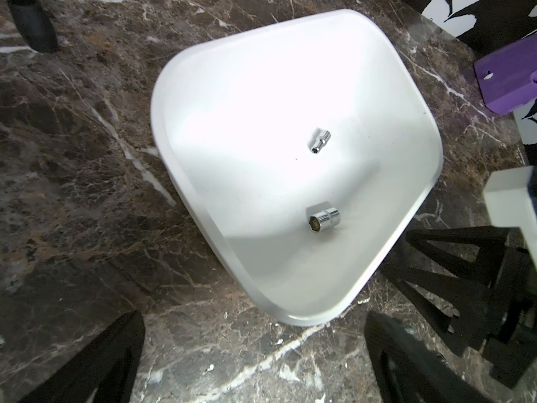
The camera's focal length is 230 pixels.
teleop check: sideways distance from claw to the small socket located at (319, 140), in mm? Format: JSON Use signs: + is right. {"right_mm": 63}
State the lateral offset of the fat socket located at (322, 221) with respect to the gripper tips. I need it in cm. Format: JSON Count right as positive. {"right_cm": 5.6}
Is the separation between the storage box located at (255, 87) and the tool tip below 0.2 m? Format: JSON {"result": true}
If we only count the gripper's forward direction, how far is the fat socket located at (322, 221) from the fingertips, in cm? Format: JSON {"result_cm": 10.2}
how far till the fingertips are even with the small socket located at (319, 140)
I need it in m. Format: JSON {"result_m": 0.169}
